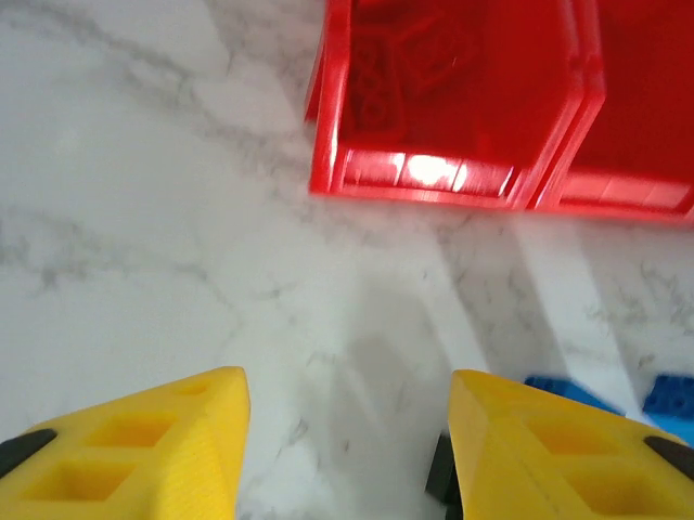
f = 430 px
need to line the fingers up with the containers near (427, 170), which way, left or right?
Answer:
right
How much further along its pointing direction must the tool tip go to reach the level of the containers near (427, 170)?
Answer:
13.8 cm
